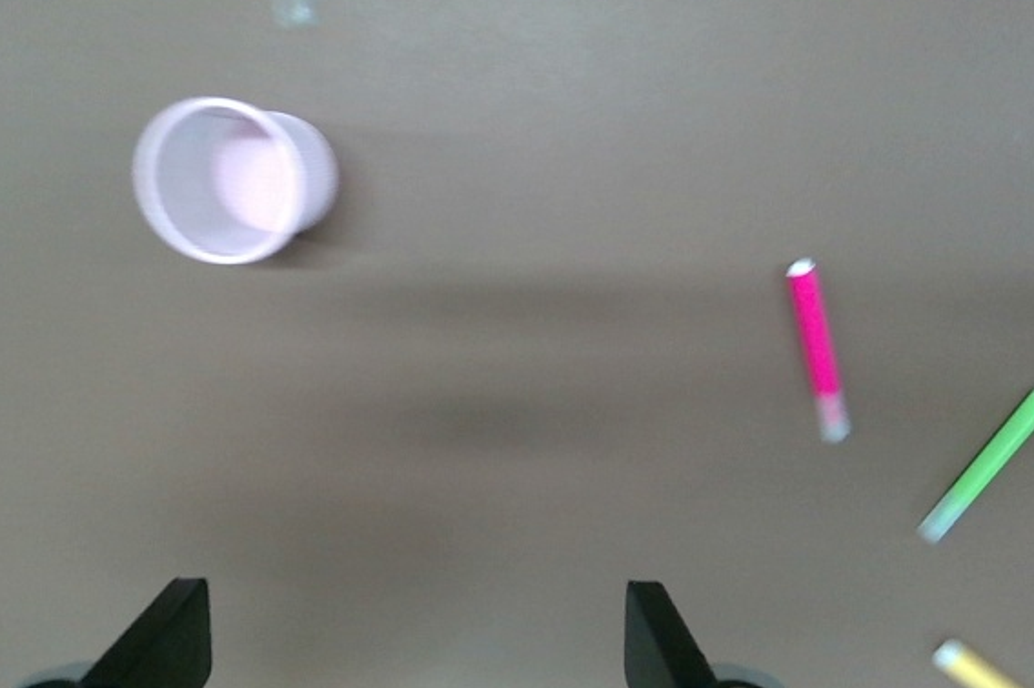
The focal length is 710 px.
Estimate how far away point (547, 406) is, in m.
0.506
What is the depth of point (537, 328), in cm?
48.9
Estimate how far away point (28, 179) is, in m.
0.473
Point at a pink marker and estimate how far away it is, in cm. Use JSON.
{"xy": [805, 277], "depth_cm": 46.9}
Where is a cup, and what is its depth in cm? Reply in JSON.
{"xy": [233, 177], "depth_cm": 45.5}
